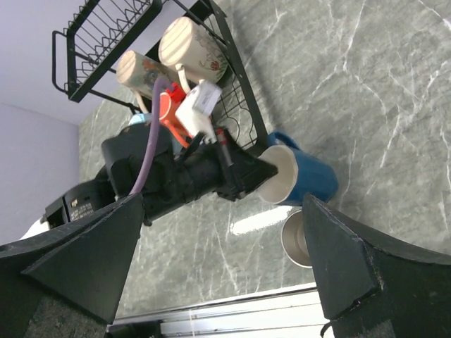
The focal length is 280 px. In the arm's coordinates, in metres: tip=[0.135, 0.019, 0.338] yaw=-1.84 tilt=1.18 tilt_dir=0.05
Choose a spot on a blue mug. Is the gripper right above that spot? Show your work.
Blue mug: at (303, 174)
Where the gripper would land: (365, 216)
Offset right in the image ~ -0.048 m
Offset up in the image ~ 0.052 m
Image right, in the arm's axes = (cos(yaw), sin(yaw)) = (cos(-1.84), sin(-1.84)) = (-0.266, -0.964)
Image up, in the arm's axes = (-sin(yaw), cos(yaw)) = (0.964, -0.266)
Move = offset right * image right + offset up * image up = -0.048 * (-0.266, -0.964) + 0.052 * (0.964, -0.266) = (0.063, 0.032) m
Target = tip + move = (0.135, 0.019) + (0.063, 0.032) = (0.198, 0.051) m
Distance to move = sqrt(0.063**2 + 0.032**2) = 0.071 m
Lined up (within 0.02 m)? 0.071 >= 0.02, so no
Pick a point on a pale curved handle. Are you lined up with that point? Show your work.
Pale curved handle: at (180, 68)
Where the gripper would land: (365, 216)
Offset right in the image ~ -0.280 m
Offset up in the image ~ 0.283 m
Image right, in the arm's axes = (cos(yaw), sin(yaw)) = (cos(-1.84), sin(-1.84)) = (-0.266, -0.964)
Image up, in the arm's axes = (-sin(yaw), cos(yaw)) = (0.964, -0.266)
Move = offset right * image right + offset up * image up = -0.280 * (-0.266, -0.964) + 0.283 * (0.964, -0.266) = (0.347, 0.195) m
Target = tip + move = (0.135, 0.019) + (0.347, 0.195) = (0.482, 0.214) m
Distance to move = sqrt(0.347**2 + 0.195**2) = 0.398 m
Lined up (within 0.02 m)? 0.398 >= 0.02, so no
